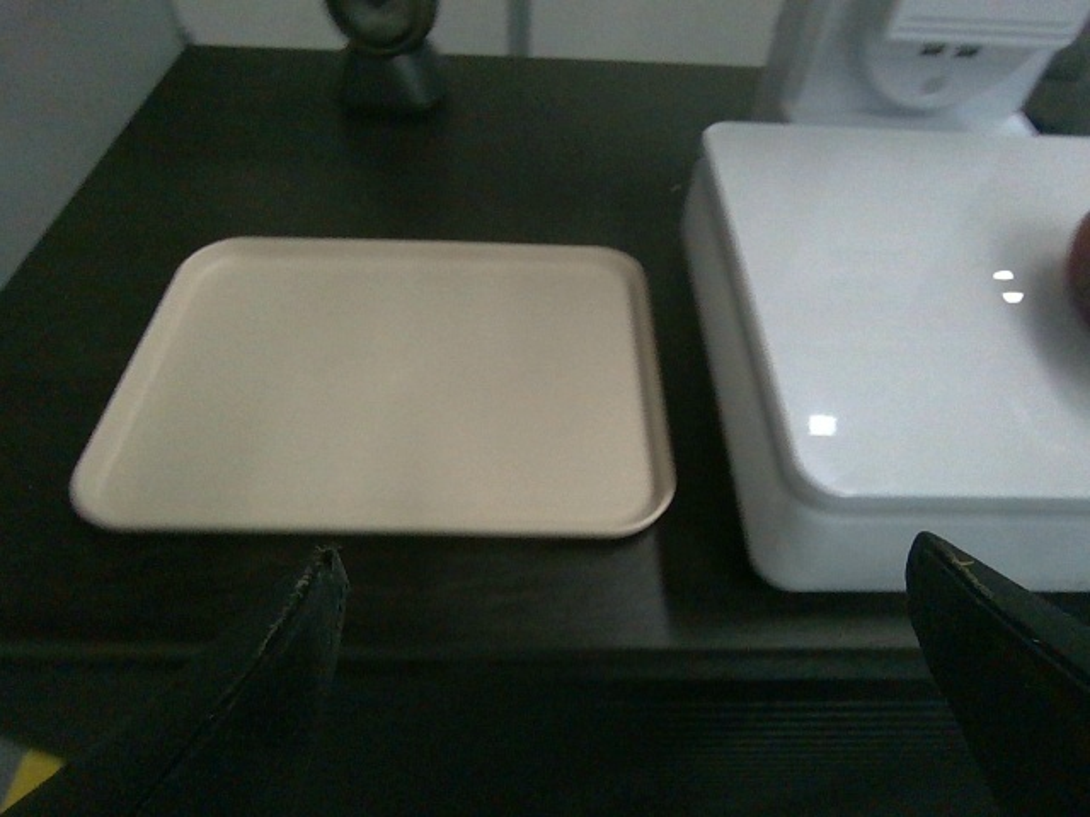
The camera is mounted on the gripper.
Compared with 0.54 meters, is the beige tray at (327, 383) narrower? Return a boolean. True
On screen, is the round barcode scanner at (392, 75) positioned down or up compared with the beige tray at (327, 383)? Up
Would the beige tray at (327, 383) have to shift to the right or to the left to be centred horizontally in the shot? Right
